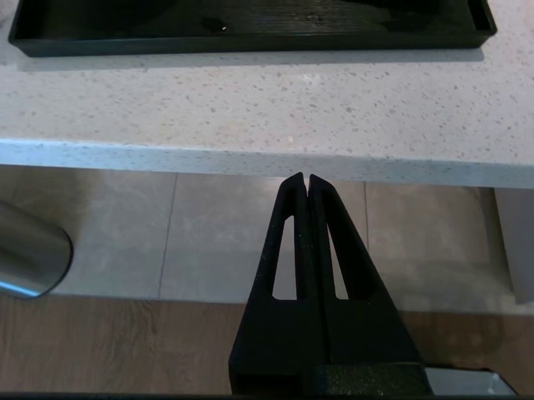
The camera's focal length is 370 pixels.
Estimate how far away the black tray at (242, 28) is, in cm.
27.7
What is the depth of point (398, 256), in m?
1.052
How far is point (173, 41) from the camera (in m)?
0.275
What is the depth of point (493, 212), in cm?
108.0
